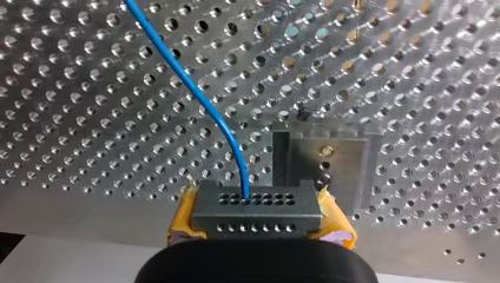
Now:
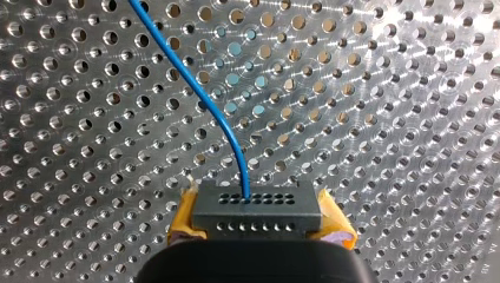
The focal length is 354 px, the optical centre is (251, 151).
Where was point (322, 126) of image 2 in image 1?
[392, 52]
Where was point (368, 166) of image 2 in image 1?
[440, 96]
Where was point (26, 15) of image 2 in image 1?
out of view
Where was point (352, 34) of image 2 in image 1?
out of view
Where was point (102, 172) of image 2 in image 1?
[164, 100]
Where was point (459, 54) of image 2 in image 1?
out of view
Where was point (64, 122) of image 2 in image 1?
[126, 50]
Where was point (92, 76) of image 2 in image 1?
[150, 0]
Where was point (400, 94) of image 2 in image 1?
[487, 14]
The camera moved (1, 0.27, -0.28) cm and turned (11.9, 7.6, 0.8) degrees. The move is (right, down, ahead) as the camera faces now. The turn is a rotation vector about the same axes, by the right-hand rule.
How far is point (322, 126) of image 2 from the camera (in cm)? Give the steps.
In image 1: (392, 52)
Lens distortion: small
Corrected for the turn = (392, 52) rotated by (-11.9, -7.6, -0.8) degrees = (335, 129)
Parallax in x = 335 - 322 = 13 px
Pixels from centre = 335 - 251 = 84 px
Depth = (focal length · move right - pixels from centre · move ahead) / parallax = (354 · 1 - 84 · (-0.28)) / 13 = (354 - (-23.52)) / 13 = 377.52 / 13 = 29.0 cm
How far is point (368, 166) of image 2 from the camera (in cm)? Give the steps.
In image 1: (440, 96)
Lens distortion: small
Corrected for the turn = (440, 96) rotated by (-11.9, -7.6, -0.8) degrees = (381, 169)
Parallax in x = 381 - 368 = 13 px
Pixels from centre = 381 - 251 = 130 px
Depth = (focal length · move right - pixels from centre · move ahead) / parallax = (354 · 1 - 130 · (-0.28)) / 13 = (354 - (-36.4)) / 13 = 390.4 / 13 = 30.0 cm
